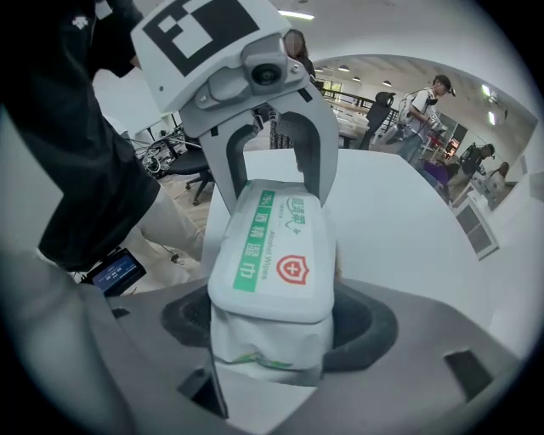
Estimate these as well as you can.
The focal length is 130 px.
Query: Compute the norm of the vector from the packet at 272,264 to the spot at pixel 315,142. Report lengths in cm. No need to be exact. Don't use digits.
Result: eleven centimetres
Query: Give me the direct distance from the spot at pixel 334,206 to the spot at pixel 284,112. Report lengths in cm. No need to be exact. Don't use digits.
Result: twenty-nine centimetres
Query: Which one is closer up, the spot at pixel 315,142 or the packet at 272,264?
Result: the packet at 272,264
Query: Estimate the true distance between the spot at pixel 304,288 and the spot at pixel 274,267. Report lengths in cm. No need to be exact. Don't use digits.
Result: two centimetres
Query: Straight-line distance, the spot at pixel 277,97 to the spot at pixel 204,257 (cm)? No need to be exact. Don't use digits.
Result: thirty centimetres
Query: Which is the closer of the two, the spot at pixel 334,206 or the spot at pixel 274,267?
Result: the spot at pixel 274,267
